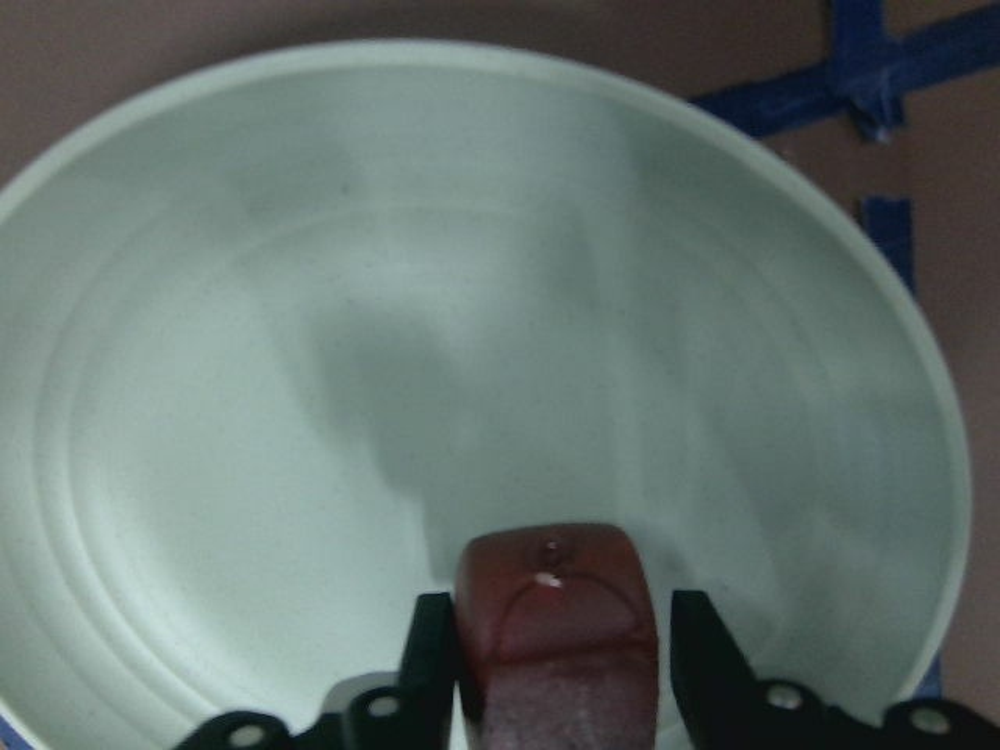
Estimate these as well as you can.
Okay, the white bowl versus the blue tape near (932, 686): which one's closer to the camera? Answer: white bowl
